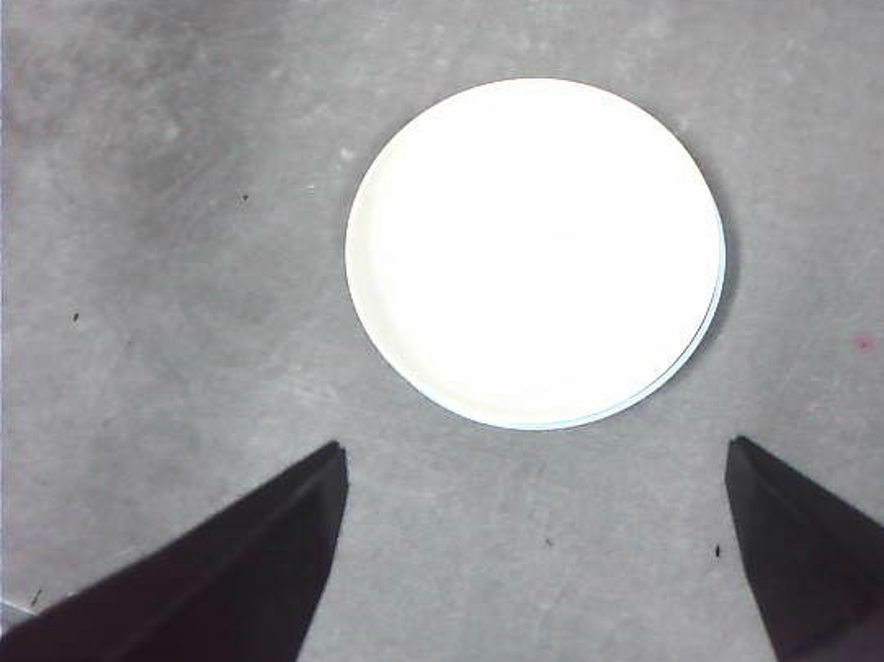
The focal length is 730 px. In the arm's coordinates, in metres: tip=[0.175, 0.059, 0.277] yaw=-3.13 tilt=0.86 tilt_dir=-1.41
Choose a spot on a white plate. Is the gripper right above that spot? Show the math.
White plate: pixel (535, 249)
Where the gripper would land: (625, 599)
Error right in the image: about -0.042 m
Error up in the image: about 0.186 m
Image right, in the arm's axes = (cos(yaw), sin(yaw)) = (cos(-3.13), sin(-3.13)) = (-1.000, -0.012)
Image up, in the arm's axes = (-sin(yaw), cos(yaw)) = (0.012, -1.000)
Move = error right * image right + error up * image up = -0.042 * (-1.000, -0.012) + 0.186 * (0.012, -1.000) = (0.044, -0.185) m
Goal = tip + move = (0.175, 0.059) + (0.044, -0.185) = (0.219, -0.126) m
Length of the move = sqrt(0.044^2 + (-0.185)^2) = 0.190 m
Lined up (within 0.02 m)? 0.190 >= 0.02, so no
